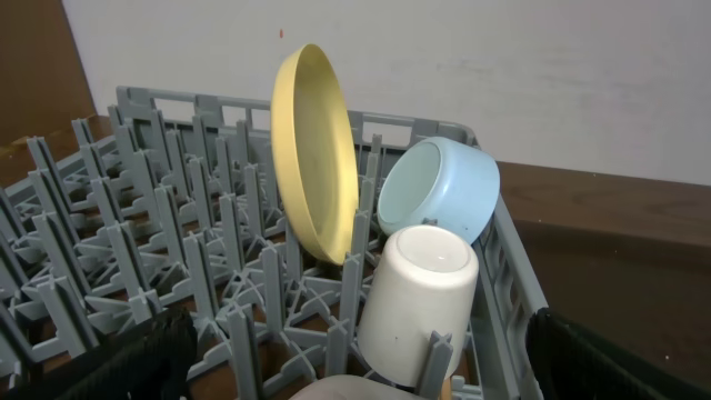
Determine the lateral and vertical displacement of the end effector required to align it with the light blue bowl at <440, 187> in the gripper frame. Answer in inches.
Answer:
Go 2.5 inches to the right and 1.7 inches down.
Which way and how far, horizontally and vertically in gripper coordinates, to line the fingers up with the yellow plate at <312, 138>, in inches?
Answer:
To center the yellow plate at <312, 138> on the tool axis, the gripper moves 1.7 inches to the left and 1.0 inches down.
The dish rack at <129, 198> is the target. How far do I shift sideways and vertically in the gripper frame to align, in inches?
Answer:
To line the gripper up with the dish rack at <129, 198> in its own frame, it should move 10.4 inches to the left and 4.2 inches down.
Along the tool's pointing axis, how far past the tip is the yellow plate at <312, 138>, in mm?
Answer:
Roughly 263 millimetres.
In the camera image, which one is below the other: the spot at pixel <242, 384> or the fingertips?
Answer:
In the camera image, the spot at pixel <242, 384> is below the fingertips.
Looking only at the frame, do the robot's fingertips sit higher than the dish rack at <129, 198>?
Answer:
No.
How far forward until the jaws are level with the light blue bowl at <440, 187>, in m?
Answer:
0.188 metres or so.
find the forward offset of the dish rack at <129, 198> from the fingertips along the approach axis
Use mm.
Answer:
300 millimetres ahead.
